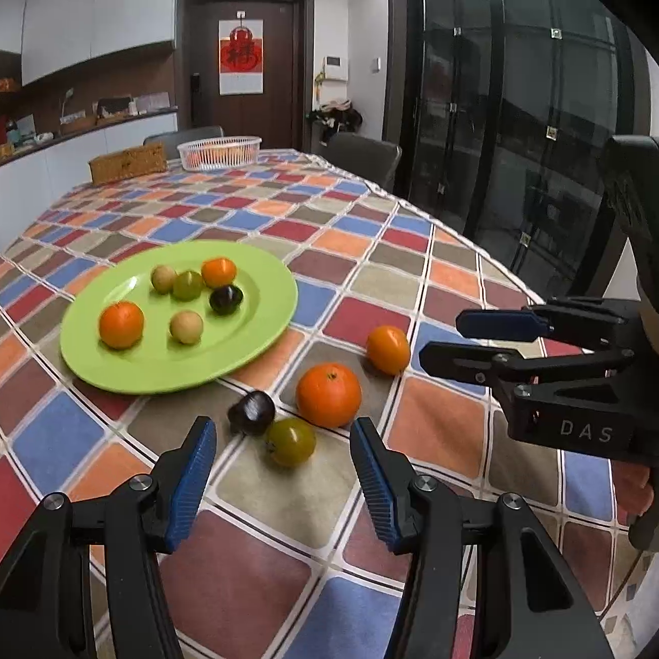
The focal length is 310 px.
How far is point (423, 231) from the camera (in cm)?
44.7
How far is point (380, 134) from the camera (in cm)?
160.9
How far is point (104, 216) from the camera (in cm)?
52.1
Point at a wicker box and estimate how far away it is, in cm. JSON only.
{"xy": [147, 158], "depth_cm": 78.9}
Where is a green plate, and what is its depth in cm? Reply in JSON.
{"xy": [158, 364], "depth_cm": 21.4}
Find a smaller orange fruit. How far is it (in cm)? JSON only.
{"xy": [121, 321], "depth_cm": 21.8}
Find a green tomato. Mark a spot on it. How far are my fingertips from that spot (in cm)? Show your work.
Where the fingertips would meet: pixel (282, 426), depth: about 13.1 cm
Green tomato: pixel (290, 438), depth: about 16.1 cm
Forward = object depth - fingertip depth = 16.1 - 13.1 = 3.0 cm
Right of the fingertips: about 0.4 cm
Down from the fingertips: about 1.5 cm
Total distance = sqrt(forward^2 + right^2 + down^2) = sqrt(3.0^2 + 0.4^2 + 1.5^2) = 3.4 cm
